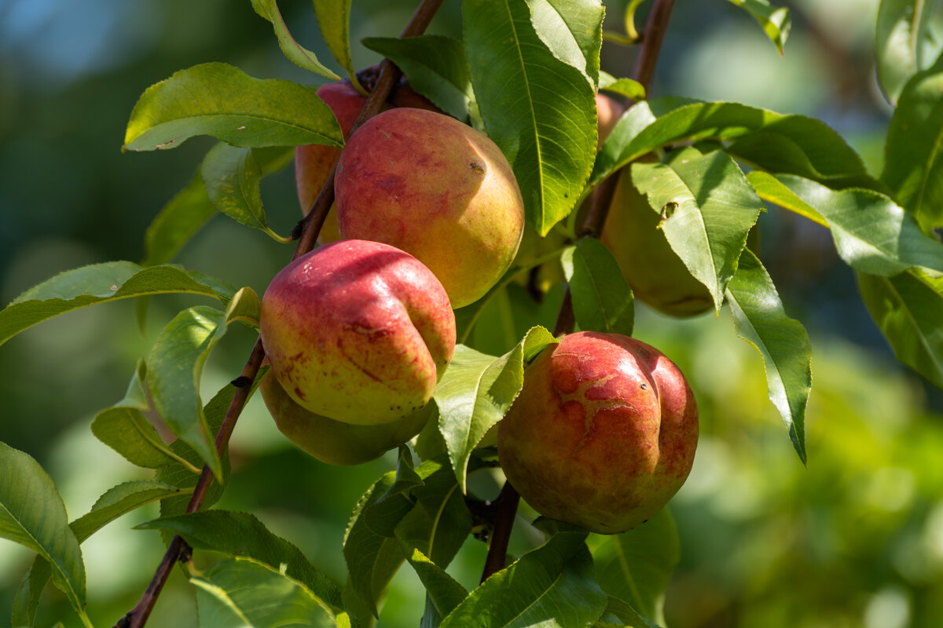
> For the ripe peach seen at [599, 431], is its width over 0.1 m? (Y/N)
N
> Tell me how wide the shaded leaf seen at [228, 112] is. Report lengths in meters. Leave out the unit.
0.026
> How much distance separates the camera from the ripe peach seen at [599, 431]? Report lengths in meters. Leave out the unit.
0.421
